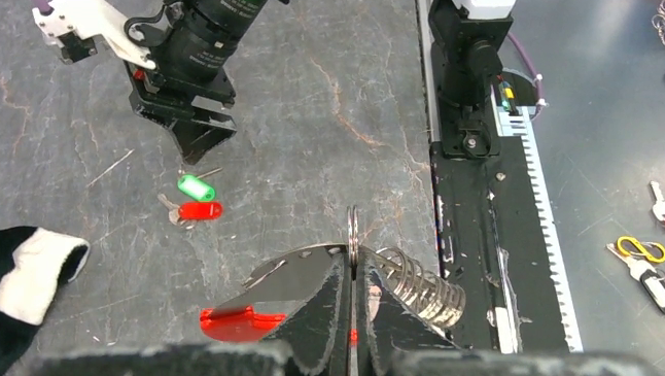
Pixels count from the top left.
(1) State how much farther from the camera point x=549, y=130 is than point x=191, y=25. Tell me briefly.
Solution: Close to 173 millimetres.
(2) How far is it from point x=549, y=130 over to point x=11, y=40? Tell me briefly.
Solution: Estimated: 776 millimetres.
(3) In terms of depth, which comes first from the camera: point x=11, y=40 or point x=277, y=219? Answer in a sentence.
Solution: Point x=277, y=219 is nearer.
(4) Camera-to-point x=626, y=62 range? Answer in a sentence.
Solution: I'd say 601 millimetres.
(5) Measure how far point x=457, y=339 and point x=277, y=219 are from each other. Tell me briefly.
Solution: Approximately 230 millimetres.
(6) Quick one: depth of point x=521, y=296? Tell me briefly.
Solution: Roughly 436 millimetres.
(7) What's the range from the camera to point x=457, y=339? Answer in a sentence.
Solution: The depth is 422 millimetres.
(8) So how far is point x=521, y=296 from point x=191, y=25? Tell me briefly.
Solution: 394 millimetres or so.
